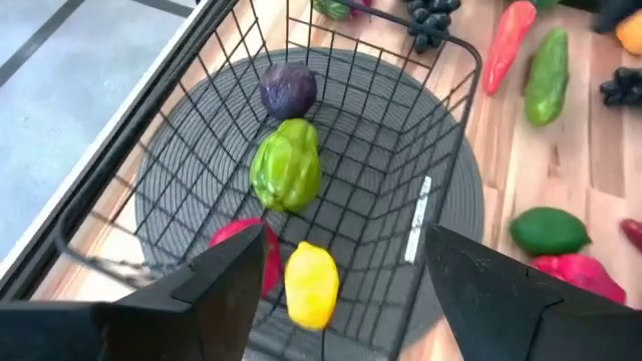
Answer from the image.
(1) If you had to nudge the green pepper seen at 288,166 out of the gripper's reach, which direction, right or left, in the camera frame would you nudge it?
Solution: Left.
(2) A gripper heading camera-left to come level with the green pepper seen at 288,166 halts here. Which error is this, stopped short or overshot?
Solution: Stopped short.
